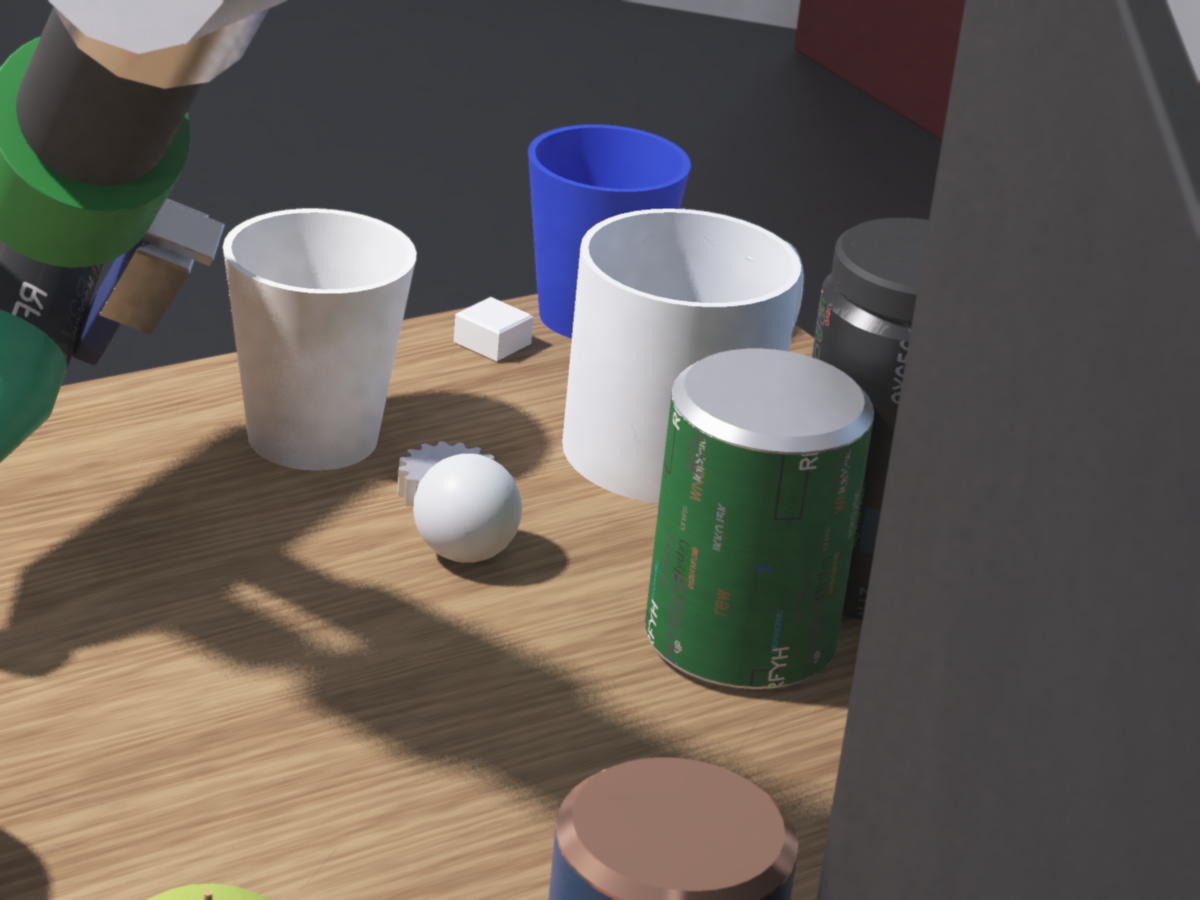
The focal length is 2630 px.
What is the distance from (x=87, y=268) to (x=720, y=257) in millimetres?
290

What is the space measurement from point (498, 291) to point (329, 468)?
175.2 centimetres

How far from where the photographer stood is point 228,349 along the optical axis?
8.761 ft

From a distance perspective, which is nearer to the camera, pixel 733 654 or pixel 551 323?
pixel 733 654

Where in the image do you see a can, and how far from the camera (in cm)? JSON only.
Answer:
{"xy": [757, 518], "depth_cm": 94.0}

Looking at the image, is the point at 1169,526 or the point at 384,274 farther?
the point at 384,274

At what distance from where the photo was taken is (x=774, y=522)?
0.941 meters

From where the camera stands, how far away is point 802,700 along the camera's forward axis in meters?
0.981

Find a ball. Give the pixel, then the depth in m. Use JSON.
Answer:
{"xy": [467, 508], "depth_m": 1.016}

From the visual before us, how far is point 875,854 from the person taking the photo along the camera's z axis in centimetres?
59.0

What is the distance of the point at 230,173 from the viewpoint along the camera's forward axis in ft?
9.974

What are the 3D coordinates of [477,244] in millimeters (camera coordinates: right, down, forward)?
(-137, -229, 2935)

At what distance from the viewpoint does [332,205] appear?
2989mm

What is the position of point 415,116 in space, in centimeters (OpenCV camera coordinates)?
(-22.7, -41.0, 323.3)

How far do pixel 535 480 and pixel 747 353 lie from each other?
0.155 m

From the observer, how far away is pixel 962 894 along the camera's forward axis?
45.8 centimetres

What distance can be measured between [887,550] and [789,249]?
1.596 ft

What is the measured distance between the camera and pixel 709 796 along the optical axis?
0.723m

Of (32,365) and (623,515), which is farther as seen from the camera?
(623,515)
